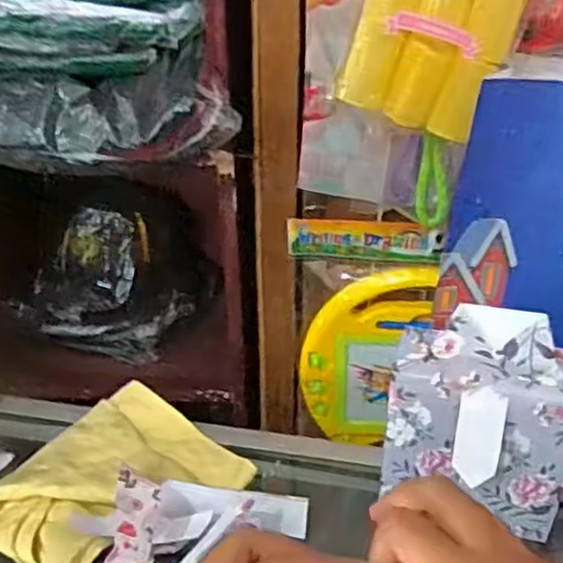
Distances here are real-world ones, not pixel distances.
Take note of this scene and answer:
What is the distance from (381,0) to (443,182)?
16.9cm

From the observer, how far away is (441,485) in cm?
27.3

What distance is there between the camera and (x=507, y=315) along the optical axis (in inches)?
18.59

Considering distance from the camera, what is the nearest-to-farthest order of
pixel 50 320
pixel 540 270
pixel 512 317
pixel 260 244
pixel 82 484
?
pixel 512 317, pixel 82 484, pixel 540 270, pixel 260 244, pixel 50 320

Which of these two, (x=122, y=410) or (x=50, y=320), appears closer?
(x=122, y=410)

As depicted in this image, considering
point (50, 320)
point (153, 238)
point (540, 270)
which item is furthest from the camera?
point (153, 238)

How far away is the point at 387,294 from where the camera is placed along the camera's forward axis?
78.0 centimetres

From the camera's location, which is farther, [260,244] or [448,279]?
[260,244]

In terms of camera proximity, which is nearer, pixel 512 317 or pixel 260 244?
pixel 512 317

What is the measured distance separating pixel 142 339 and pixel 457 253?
1.671 feet

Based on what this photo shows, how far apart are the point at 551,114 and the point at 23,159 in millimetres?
509

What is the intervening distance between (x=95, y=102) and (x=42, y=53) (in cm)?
7.7

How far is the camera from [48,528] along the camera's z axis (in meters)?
0.492

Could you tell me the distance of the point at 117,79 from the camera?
701 mm

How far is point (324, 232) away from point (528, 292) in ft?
0.767

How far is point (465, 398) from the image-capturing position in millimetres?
452

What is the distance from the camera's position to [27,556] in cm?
48.4

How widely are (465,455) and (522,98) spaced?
0.272 meters

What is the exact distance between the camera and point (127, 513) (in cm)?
44.9

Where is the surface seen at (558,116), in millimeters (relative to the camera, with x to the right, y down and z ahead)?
(212, -124, 541)

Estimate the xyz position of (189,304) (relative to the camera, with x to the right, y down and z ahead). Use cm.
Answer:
(-13.7, 3.6, 102.1)

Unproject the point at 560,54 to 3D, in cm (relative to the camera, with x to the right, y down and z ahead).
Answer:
(22.6, -18.1, 57.9)

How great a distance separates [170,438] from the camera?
59.7 cm
